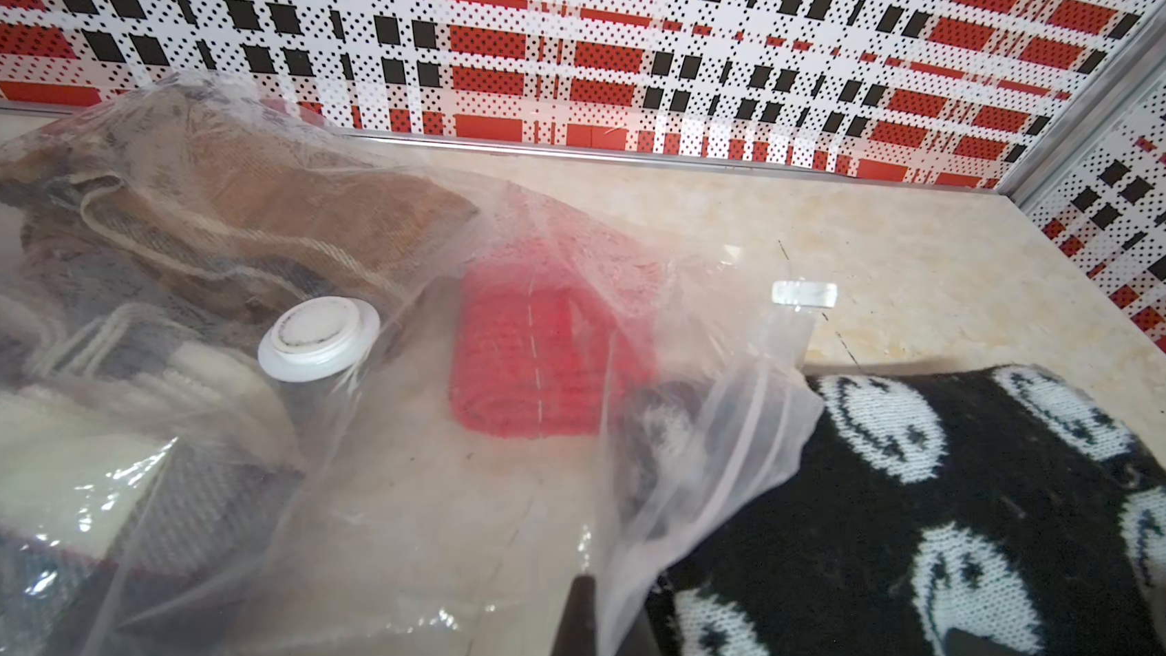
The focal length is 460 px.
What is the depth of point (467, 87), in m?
0.456
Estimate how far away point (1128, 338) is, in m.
0.451
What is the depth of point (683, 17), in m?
0.439
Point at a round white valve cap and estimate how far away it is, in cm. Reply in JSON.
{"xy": [319, 339], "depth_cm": 22.4}
